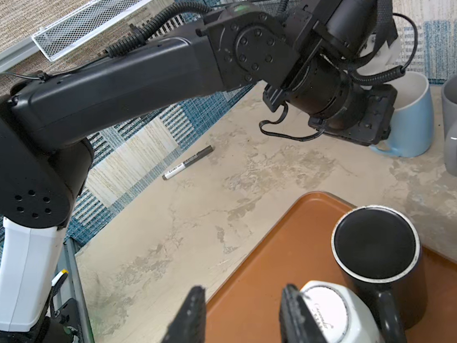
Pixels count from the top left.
Should a hand pushing the light blue mug at pixel [411, 115] toward the gripper rest on its left side, camera's view?
no
Which one, the white mug at pixel [336, 325] or the light blue mug at pixel [411, 115], is not the leftmost of the two?
the light blue mug
For an observer way out past the light blue mug at pixel [411, 115] and the white mug at pixel [336, 325], facing the camera, which would be the background object, the light blue mug at pixel [411, 115] or the white mug at pixel [336, 325]?
the white mug
